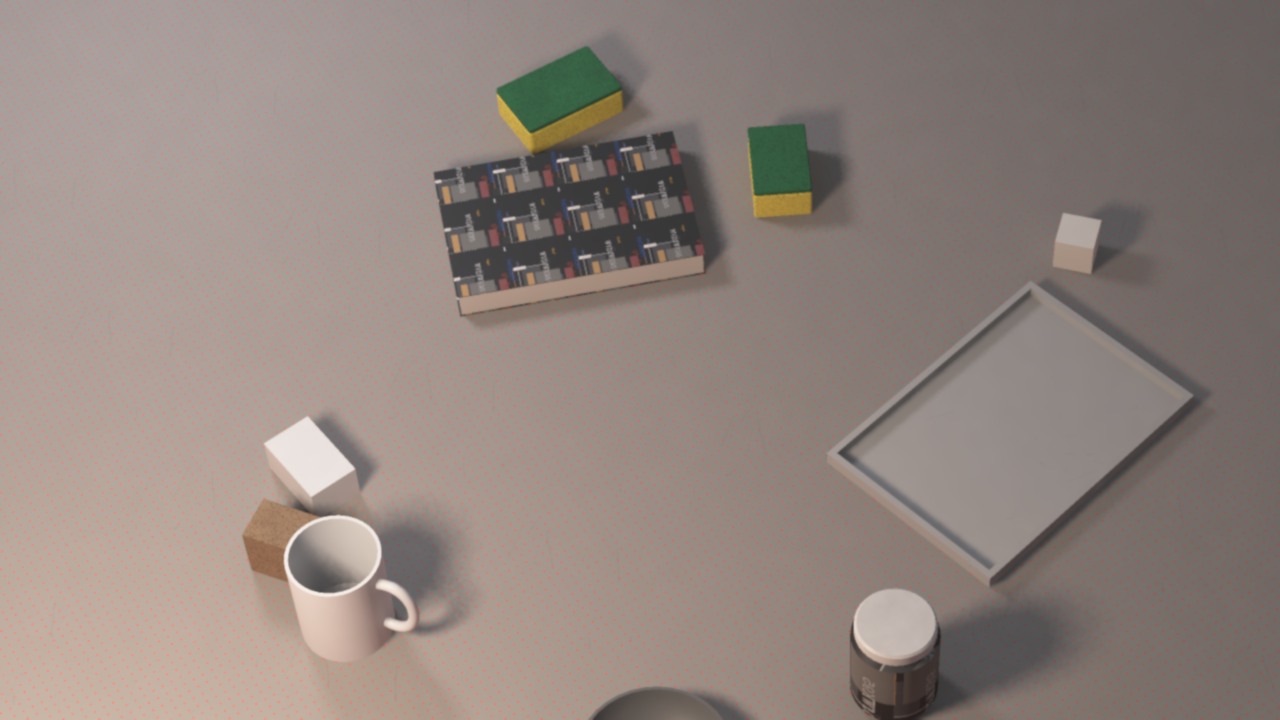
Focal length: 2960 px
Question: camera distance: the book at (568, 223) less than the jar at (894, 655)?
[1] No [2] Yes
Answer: [1] No

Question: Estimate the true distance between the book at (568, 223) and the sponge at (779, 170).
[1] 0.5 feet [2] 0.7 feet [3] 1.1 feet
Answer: [2] 0.7 feet

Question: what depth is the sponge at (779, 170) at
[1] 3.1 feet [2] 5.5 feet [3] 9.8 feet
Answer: [3] 9.8 feet

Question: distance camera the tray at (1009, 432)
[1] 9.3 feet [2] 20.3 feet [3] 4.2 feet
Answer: [1] 9.3 feet

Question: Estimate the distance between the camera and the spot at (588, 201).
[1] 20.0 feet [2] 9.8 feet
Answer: [2] 9.8 feet

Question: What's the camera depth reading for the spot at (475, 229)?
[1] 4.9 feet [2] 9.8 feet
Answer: [2] 9.8 feet

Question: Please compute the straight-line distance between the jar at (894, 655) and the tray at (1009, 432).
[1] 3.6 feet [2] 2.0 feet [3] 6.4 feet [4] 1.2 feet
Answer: [4] 1.2 feet

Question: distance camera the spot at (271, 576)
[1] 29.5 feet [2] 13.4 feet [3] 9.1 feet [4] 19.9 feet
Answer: [3] 9.1 feet

